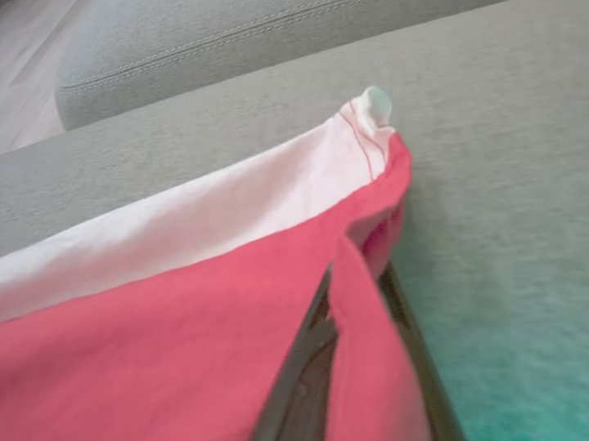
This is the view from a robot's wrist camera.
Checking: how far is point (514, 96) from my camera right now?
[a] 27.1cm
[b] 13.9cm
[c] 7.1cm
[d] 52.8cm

b

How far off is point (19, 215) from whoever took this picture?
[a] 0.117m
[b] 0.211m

b

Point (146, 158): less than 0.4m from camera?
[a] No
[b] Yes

b

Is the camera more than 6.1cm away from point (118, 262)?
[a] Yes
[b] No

a

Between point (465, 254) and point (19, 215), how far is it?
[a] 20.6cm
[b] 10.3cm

a

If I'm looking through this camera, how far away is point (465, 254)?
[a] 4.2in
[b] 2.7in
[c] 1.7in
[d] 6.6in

a

